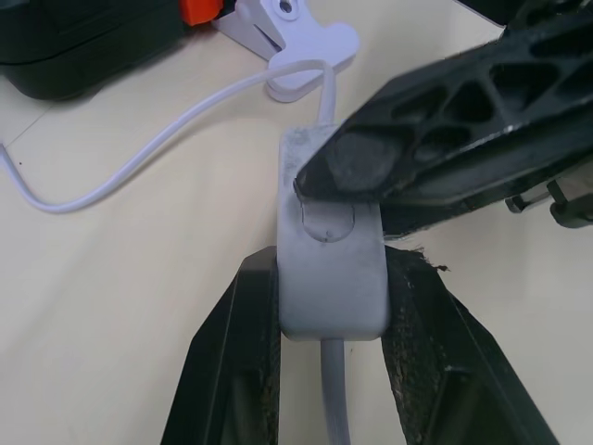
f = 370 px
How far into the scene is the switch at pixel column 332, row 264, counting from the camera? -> Maybe 3.1 in.
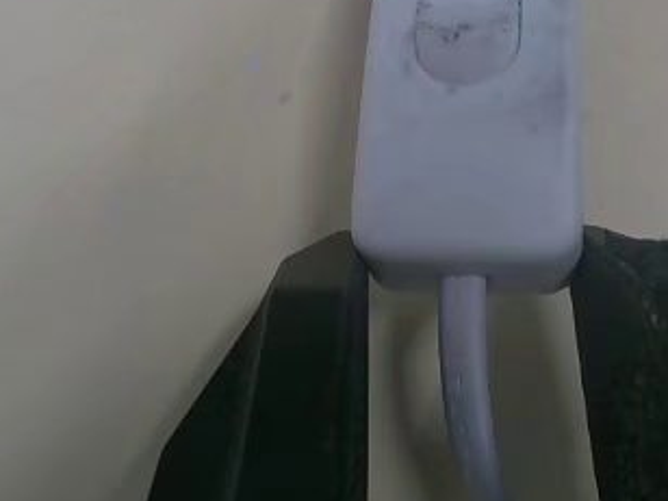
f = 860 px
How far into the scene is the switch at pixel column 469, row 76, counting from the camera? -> Maybe 3.5 in.
